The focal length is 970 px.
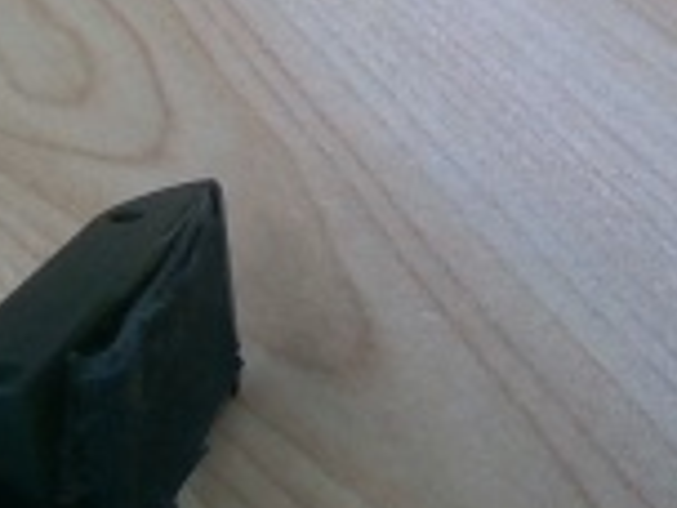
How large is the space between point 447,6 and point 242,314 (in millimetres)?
47

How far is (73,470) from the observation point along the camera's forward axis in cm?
6.7

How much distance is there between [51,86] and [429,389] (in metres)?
0.06

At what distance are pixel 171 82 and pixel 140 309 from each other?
0.192ft

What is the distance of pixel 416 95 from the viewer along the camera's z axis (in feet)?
0.39

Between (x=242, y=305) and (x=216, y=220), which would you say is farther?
(x=242, y=305)

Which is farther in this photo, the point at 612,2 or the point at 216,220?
the point at 612,2

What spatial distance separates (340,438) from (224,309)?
0.073 ft

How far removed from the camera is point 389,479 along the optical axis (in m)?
0.10

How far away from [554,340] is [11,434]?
59 millimetres

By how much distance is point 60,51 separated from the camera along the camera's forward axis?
0.428 ft

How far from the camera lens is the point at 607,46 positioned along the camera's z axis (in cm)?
11.8

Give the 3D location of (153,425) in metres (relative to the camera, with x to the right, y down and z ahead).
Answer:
(-0.013, 0.012, 0.075)

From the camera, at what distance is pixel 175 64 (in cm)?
12.7

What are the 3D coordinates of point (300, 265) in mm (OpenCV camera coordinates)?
(-4, 1, 113)

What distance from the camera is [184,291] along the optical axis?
0.08m

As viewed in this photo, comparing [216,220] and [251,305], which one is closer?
[216,220]

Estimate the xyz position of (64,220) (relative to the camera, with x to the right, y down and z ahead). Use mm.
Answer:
(-31, -4, 120)

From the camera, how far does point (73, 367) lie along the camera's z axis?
67mm

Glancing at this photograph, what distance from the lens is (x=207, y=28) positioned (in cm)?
12.8

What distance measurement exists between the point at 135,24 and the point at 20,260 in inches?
1.34
